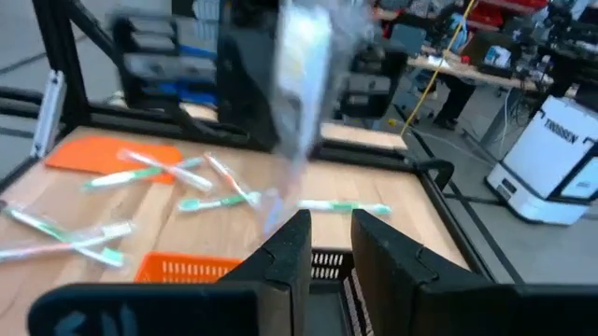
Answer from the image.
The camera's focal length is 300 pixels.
Point (563, 87) — depth?
Answer: 6.6 feet.
For this image, determine the depth of point (487, 152).
Answer: 9.2 feet.
Point (378, 180) or point (572, 16), which one's closer?
Answer: Point (378, 180).
What is the distance between the camera and point (18, 20)?
Answer: 9.8 feet.
Is the separation between point (533, 63) and the camera under 5.1 feet?
Answer: No.
What's the straight distance from point (572, 205) over to point (563, 87)?
Answer: 2.7 feet.
What depth would a depth sensor at the camera report for point (572, 205)?
Answer: 6.8 feet.
